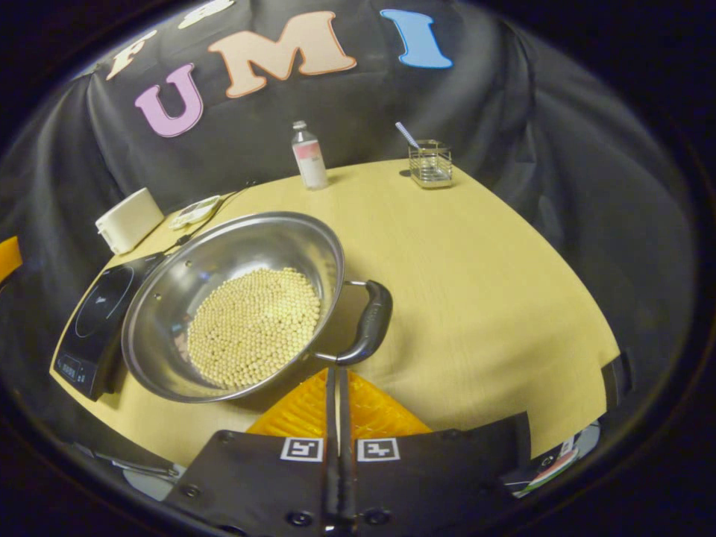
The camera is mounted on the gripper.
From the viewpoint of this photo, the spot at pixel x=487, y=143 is 58.3 centimetres away.
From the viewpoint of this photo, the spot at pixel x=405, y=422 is 8.7 centimetres away.
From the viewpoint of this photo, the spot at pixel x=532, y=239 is 30.3 centimetres away.
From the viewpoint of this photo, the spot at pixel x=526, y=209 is 74.7 centimetres away.
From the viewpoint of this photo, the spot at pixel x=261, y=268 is 31.6 centimetres away.
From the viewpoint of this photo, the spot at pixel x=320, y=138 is 59.8 centimetres away.
